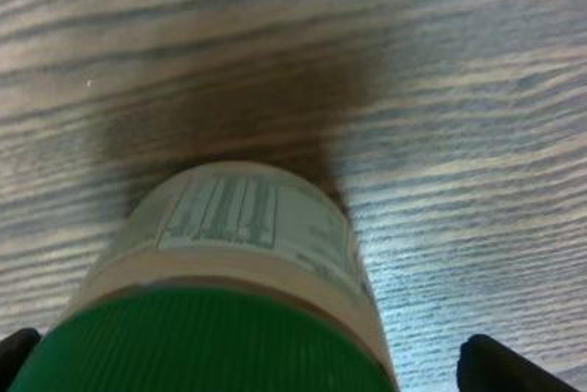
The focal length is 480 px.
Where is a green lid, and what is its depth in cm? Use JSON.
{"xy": [187, 367], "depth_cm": 5.7}
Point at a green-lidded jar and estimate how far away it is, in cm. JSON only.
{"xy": [214, 348], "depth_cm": 6.0}
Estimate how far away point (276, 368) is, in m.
0.059
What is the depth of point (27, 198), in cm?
13.4
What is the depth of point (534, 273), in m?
0.136
